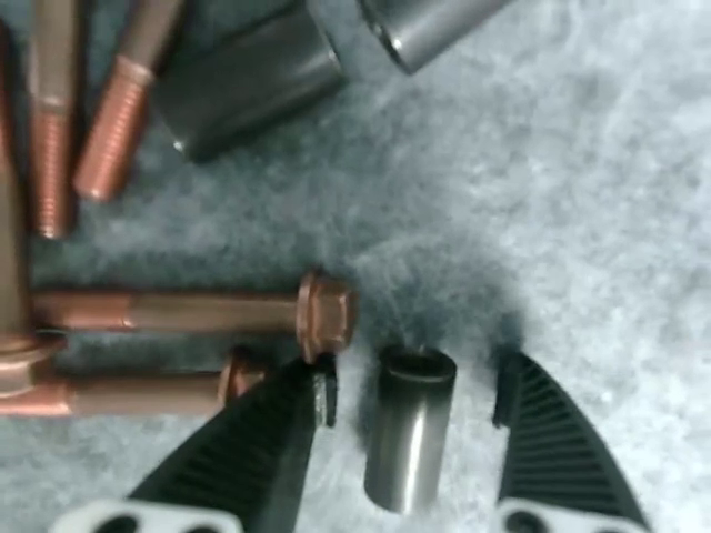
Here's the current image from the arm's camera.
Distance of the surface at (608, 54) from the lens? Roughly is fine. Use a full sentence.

The estimated depth of the surface at (608, 54) from the camera is 10 centimeters.

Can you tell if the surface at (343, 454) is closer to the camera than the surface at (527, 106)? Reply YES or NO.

NO

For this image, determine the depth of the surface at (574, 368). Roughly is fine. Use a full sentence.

From the lens, the surface at (574, 368) is about 11 centimeters away.

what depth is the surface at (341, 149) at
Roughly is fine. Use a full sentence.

The surface at (341, 149) has a depth from the camera of 10 centimeters.

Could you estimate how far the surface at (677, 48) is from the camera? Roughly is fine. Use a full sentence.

The surface at (677, 48) lies at roughly 10 centimeters from the camera.

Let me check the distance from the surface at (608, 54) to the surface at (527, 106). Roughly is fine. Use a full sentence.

Measured point to point, the surface at (608, 54) and the surface at (527, 106) are 2 centimeters apart.

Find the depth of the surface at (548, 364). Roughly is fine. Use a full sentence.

The estimated depth of the surface at (548, 364) from the camera is 11 centimeters.

